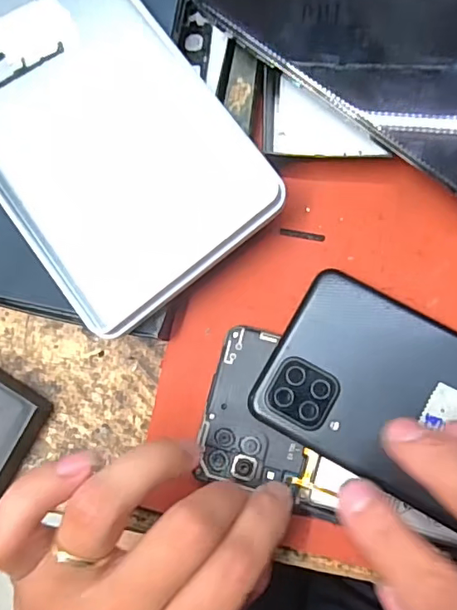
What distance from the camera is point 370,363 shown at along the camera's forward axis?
0.220 m

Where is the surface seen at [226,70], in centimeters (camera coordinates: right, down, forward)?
(-0.1, -10.4, 24.8)

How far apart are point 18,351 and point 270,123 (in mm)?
165

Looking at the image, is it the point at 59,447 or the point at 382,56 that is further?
the point at 59,447

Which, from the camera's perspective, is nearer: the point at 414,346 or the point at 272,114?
the point at 414,346

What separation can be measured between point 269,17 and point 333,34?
2.7 centimetres

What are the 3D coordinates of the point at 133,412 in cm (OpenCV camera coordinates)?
(-4.6, 5.3, 25.2)

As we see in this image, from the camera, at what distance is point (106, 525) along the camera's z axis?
0.167 metres

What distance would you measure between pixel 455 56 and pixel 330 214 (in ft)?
0.251

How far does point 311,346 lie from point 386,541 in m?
0.083

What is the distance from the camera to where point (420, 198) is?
238mm

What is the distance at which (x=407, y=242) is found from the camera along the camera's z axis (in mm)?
238

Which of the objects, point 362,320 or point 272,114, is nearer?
point 362,320

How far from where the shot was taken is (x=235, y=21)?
0.751 ft

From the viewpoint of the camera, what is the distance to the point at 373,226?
24.1cm

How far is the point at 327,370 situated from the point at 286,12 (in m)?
0.147

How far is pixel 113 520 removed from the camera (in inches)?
6.62

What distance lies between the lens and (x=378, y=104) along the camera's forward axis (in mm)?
217

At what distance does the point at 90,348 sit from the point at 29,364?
0.033 meters

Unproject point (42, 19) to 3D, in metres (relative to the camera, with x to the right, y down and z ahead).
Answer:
(-0.084, -0.129, 0.256)

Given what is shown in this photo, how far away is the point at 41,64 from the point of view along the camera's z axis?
0.255 m
